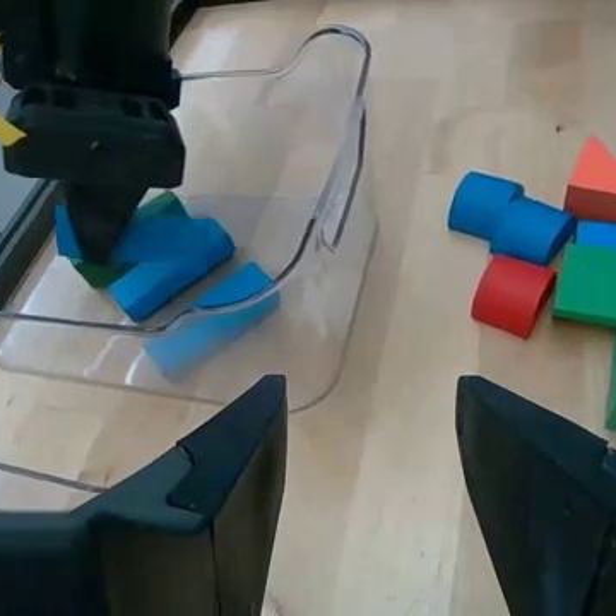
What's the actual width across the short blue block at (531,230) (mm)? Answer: Approximately 34 mm.
